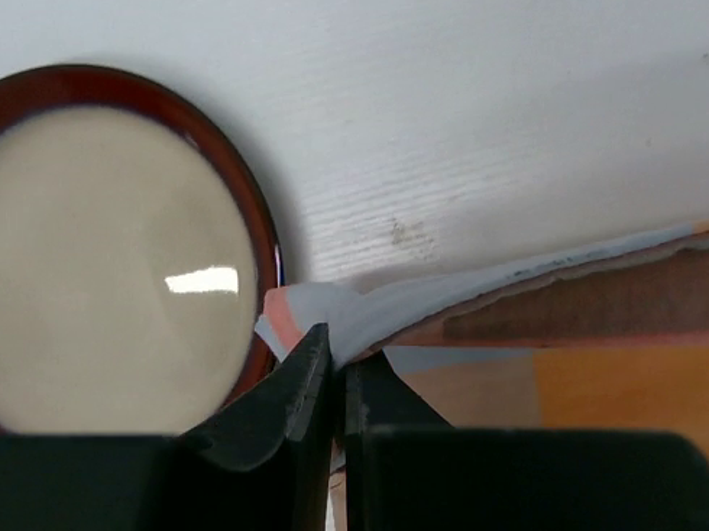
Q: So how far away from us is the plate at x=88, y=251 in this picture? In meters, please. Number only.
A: 0.273
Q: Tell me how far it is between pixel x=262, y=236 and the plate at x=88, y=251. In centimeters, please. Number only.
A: 9.2
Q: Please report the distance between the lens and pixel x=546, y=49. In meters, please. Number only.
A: 0.231
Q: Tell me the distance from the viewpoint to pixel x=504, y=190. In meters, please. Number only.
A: 0.237
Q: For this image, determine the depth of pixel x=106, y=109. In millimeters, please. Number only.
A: 266
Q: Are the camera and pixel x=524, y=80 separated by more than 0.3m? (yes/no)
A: No.
